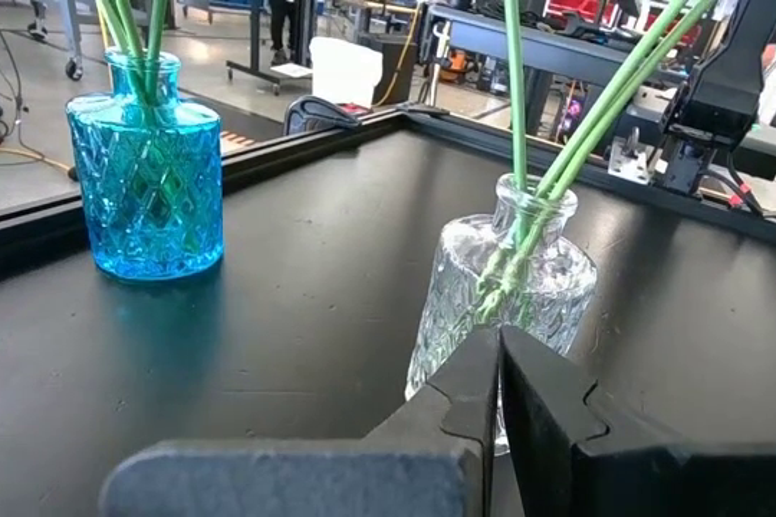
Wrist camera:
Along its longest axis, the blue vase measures 105 mm.
